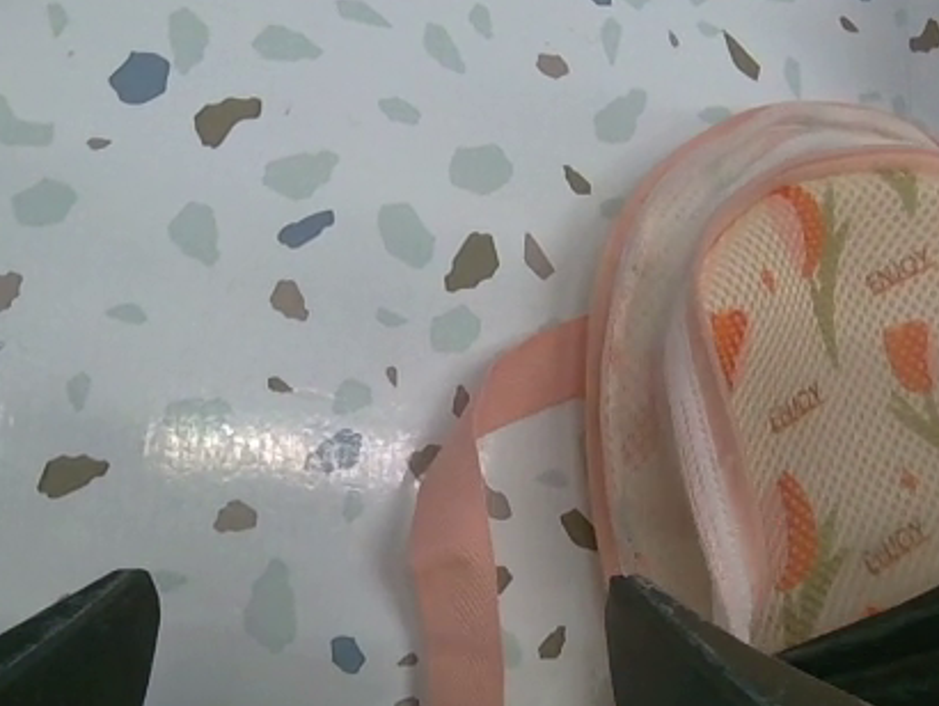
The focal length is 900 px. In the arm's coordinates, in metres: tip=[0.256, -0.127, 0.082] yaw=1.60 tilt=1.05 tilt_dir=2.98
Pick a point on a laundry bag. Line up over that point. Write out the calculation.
Laundry bag: at (850, 363)
Going straight down, the gripper lands at: (296, 601)
Gap right in the image ≈ 0.142 m
Gap up in the image ≈ 0.063 m
Image right, in the arm's axes = (cos(yaw), sin(yaw)) = (cos(1.60), sin(1.60)) = (-0.029, 1.000)
Image up, in the arm's axes = (-sin(yaw), cos(yaw)) = (-1.000, -0.029)
Move = gap right · image right + gap up · image up = 0.142 · (-0.029, 1.000) + 0.063 · (-1.000, -0.029) = (-0.067, 0.140) m
New position = tip + move = (0.256, -0.127) + (-0.067, 0.140) = (0.189, 0.013) m
Length of the move = √((-0.067)² + 0.140²) = 0.155 m
Lined up before the move (within 0.02 m)? 0.155 ≥ 0.02, so no
